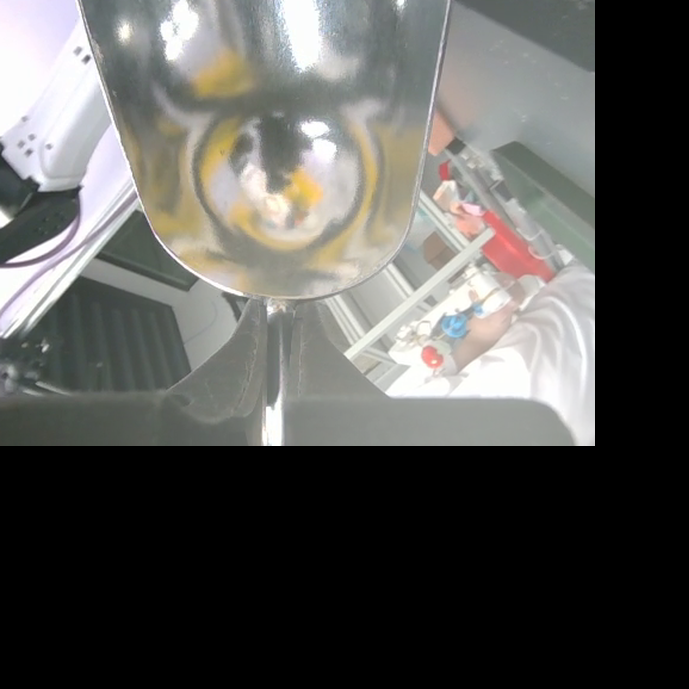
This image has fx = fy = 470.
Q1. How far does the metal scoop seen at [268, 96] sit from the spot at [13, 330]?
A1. ~1022 millimetres

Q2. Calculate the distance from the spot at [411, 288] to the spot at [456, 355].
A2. Somewhere around 1216 millimetres.

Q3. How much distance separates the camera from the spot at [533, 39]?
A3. Close to 255 millimetres.

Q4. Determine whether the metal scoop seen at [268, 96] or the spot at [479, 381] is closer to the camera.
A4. The metal scoop seen at [268, 96], I think.

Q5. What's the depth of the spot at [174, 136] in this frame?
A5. Somewhere near 96 millimetres.

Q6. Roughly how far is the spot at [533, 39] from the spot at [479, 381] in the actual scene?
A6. 751 millimetres

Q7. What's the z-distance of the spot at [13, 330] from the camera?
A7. It's about 919 millimetres away.

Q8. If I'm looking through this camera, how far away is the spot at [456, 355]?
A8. It's 868 millimetres away.

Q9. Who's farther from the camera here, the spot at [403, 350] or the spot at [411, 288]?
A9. That's the spot at [411, 288].

